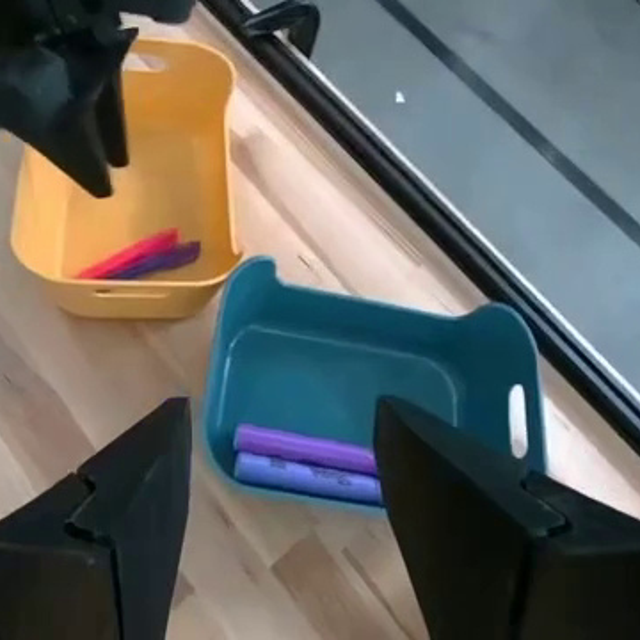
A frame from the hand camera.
The purple marker at pixel (269,472): still ahead of the fingertips after they advance 14 cm in the direction they face?
yes
Give the horizontal offset in the image from the fingertips to the yellow bin at pixel (72,228). Use cm. Use a full sentence.
Compared with the fingertips, the yellow bin at pixel (72,228) sits off to the side by 13.5 cm to the left.
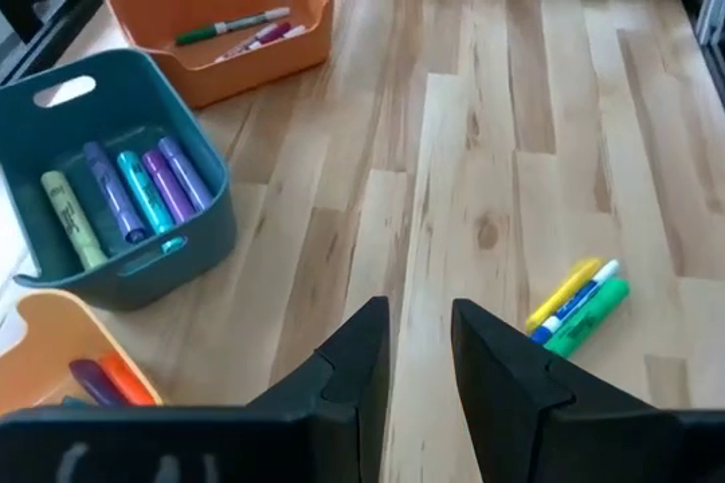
The orange bin at pixel (207,81): still ahead of the fingertips after they advance 20 cm in the direction they face?
yes
Give the horizontal offset in the image from the fingertips to the turquoise marker at pixel (141,187). Use cm. Use a full sentence.
Compared with the fingertips, the turquoise marker at pixel (141,187) sits off to the side by 22.0 cm to the left.
